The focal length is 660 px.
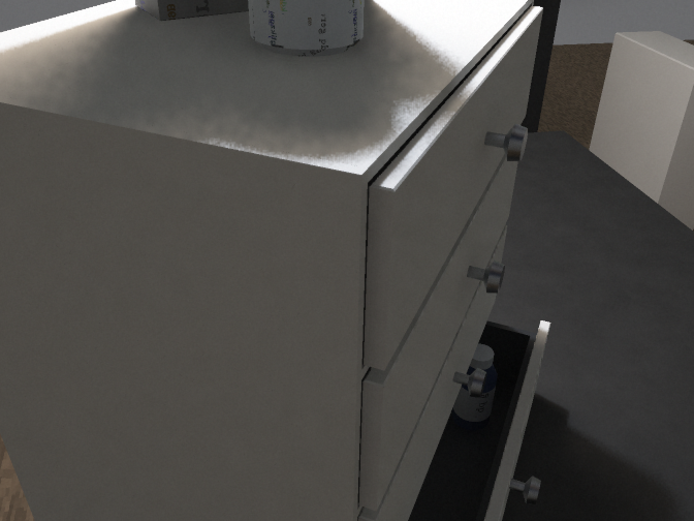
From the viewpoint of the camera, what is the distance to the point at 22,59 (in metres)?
0.41

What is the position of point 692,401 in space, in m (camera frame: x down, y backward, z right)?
(0.183, -0.836, 0.449)

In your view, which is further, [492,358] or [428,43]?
[492,358]

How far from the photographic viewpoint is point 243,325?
0.36m

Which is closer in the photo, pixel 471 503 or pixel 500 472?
pixel 500 472

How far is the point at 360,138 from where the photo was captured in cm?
31.7

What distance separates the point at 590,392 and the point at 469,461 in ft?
0.71

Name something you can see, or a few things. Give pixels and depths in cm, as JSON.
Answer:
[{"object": "bottle", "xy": [476, 407], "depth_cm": 76.0}]

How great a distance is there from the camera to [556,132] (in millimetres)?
1603

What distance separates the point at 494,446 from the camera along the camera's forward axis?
761mm

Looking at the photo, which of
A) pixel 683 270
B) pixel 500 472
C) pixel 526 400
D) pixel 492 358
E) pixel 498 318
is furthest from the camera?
pixel 683 270

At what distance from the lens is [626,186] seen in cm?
135.9

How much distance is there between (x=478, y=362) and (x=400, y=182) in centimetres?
47.6

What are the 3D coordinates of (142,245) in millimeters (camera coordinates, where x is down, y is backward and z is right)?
(-8, -359, -110)

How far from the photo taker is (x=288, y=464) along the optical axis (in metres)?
0.41

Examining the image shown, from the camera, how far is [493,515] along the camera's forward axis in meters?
0.56

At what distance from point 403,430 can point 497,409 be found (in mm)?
408

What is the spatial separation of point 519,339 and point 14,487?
5.003 ft
